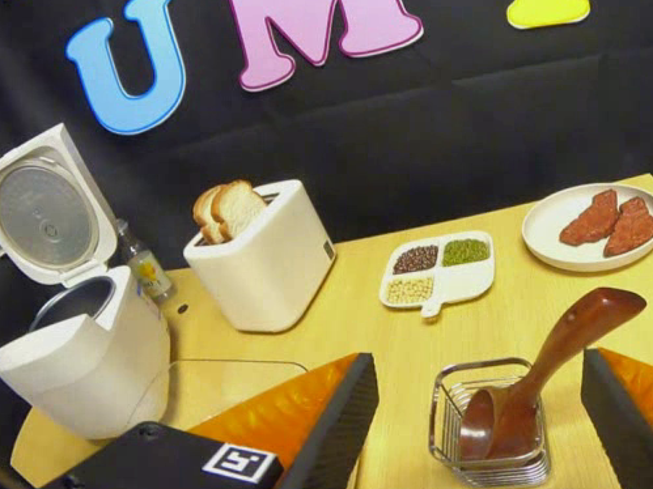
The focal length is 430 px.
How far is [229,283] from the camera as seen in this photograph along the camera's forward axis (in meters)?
0.559

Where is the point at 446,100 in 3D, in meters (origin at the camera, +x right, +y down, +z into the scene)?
(0.204, -0.289, 0.676)

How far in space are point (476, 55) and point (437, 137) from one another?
0.185 m

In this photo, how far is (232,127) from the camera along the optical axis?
0.785 m

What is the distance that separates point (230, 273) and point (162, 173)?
0.449 m

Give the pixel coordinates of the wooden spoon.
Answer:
[551,366]

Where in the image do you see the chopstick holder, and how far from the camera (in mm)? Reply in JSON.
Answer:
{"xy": [492, 438], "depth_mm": 239}

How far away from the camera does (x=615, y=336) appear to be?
0.332 meters

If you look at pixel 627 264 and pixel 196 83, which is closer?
pixel 627 264

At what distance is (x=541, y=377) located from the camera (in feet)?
0.728

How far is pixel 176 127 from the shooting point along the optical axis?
0.807 meters

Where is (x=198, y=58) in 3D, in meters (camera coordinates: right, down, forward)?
(-0.279, -0.379, 0.721)

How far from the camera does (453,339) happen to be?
45.1 centimetres

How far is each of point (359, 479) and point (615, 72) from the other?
32.55 inches

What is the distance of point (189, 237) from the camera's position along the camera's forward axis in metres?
0.941

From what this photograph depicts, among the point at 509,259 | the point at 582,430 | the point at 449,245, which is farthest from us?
the point at 449,245

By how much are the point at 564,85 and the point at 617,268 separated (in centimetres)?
43.0

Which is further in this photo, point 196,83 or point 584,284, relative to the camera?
point 196,83

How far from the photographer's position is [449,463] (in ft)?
0.791
